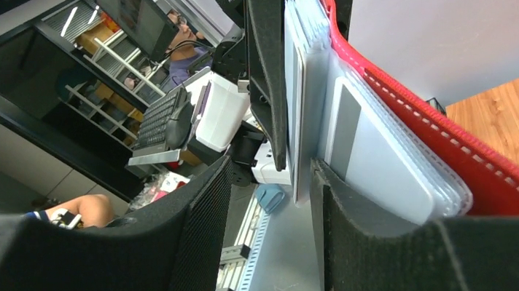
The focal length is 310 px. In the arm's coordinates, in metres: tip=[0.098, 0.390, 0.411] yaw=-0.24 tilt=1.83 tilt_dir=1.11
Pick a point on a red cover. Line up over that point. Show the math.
Red cover: pixel (510, 193)
Going straight down, the gripper lands at: (293, 185)
Offset right in the picture ≈ 0.071 m
Offset up in the picture ≈ -0.064 m
Picture right, in the arm's axes = (cos(yaw), sin(yaw)) = (cos(-0.24), sin(-0.24)) = (0.971, -0.238)
Picture up, in the arm's axes = (-sin(yaw), cos(yaw)) = (0.238, 0.971)
Move = offset right × picture right + offset up × picture up = 0.071 × (0.971, -0.238) + (-0.064) × (0.238, 0.971) = (0.054, -0.079) m
New position = tip + move = (0.098, 0.390) + (0.054, -0.079) = (0.152, 0.311) m
Length of the move = √(0.054² + (-0.079)²) = 0.096 m
Lined up before moving (within 0.02 m)? 0.096 ≥ 0.02, so no
